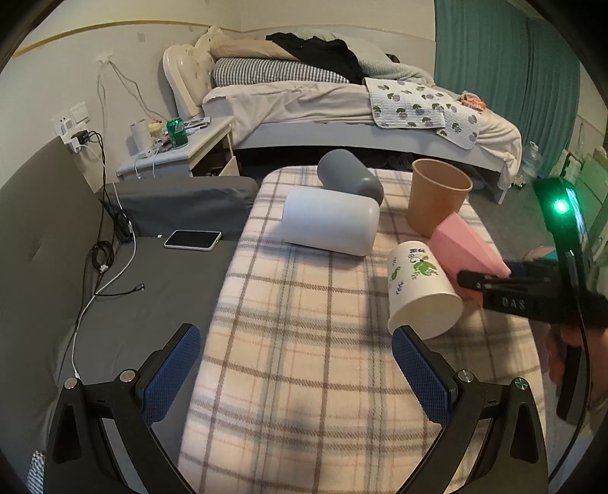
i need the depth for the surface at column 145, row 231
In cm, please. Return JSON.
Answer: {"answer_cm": 63.6}
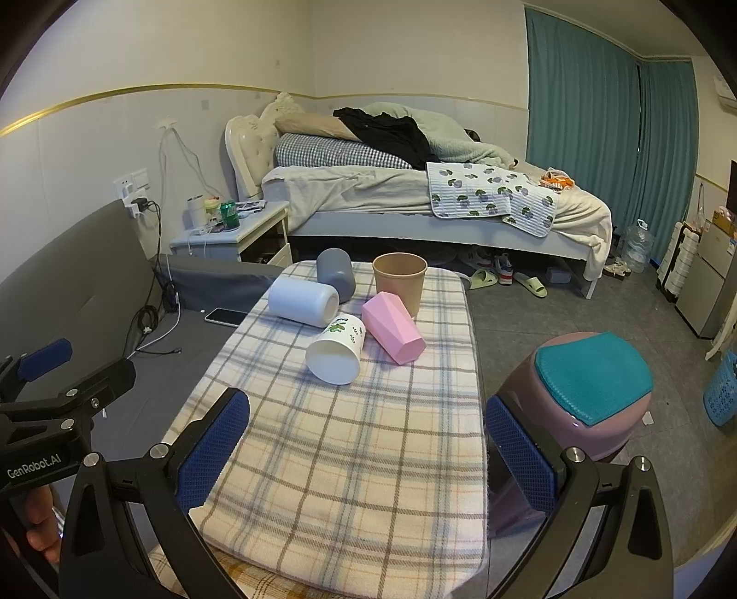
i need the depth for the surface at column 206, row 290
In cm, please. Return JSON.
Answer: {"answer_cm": 81.7}
